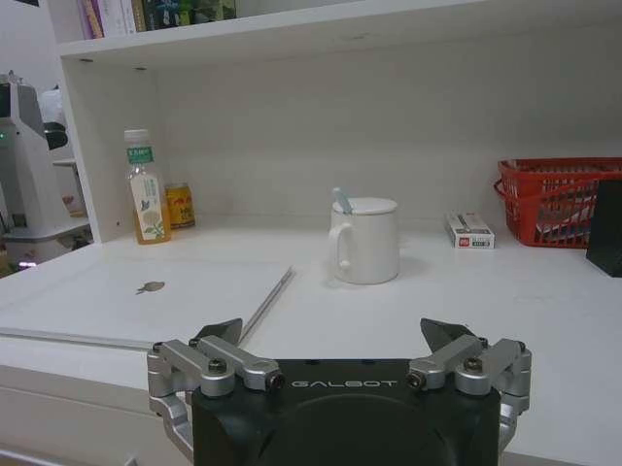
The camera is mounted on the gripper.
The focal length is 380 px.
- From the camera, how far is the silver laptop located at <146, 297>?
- 44.8 centimeters
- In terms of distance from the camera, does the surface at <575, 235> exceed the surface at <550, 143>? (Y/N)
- N
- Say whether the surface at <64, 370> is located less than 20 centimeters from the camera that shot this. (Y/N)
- N
